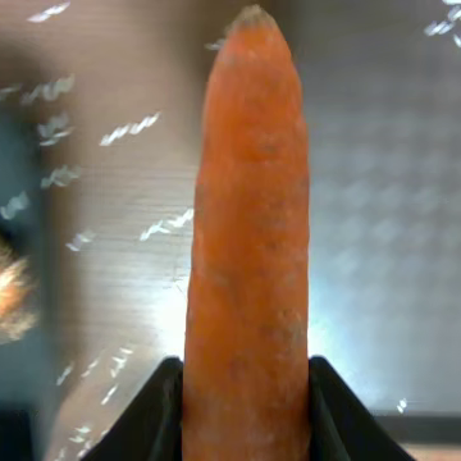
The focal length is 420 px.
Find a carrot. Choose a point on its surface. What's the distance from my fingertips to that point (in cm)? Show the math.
Where the fingertips would meet: pixel (243, 378), depth: about 9.5 cm
Carrot: pixel (246, 423), depth: about 7.5 cm
Ahead = object depth - fingertip depth = 7.5 - 9.5 = -2.0 cm
Right of the fingertips: about 0.1 cm
Down from the fingertips: about 0.1 cm
Straight-line distance = sqrt(ahead^2 + right^2 + down^2) = sqrt((-2.0)^2 + 0.1^2 + 0.1^2) = 2.0 cm
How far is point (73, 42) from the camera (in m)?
0.181
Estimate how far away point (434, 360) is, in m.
0.232
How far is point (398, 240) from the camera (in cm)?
21.0
